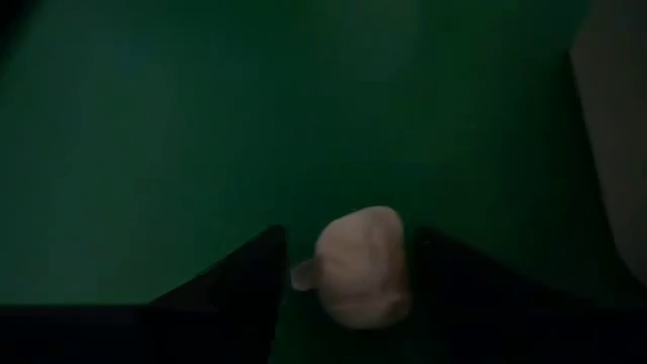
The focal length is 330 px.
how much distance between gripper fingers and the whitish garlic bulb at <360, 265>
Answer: 0.8 in
